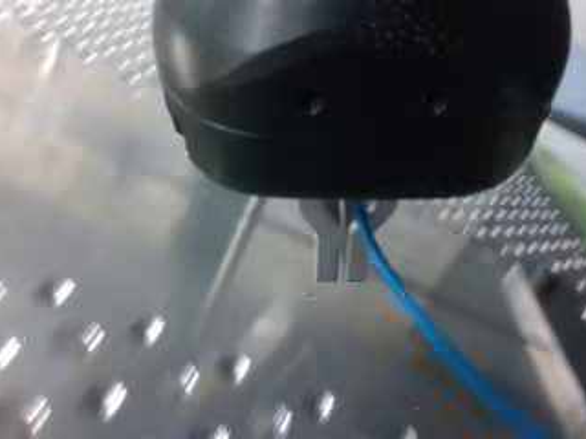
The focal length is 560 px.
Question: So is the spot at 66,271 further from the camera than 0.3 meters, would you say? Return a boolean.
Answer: False

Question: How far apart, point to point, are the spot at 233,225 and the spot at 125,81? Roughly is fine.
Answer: They're about 0.10 meters apart.

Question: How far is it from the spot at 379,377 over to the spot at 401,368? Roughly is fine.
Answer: Roughly 0.01 meters.

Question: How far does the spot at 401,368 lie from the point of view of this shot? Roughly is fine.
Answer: Depth: 0.14 meters.

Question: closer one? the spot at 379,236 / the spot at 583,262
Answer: That would be the spot at 379,236.

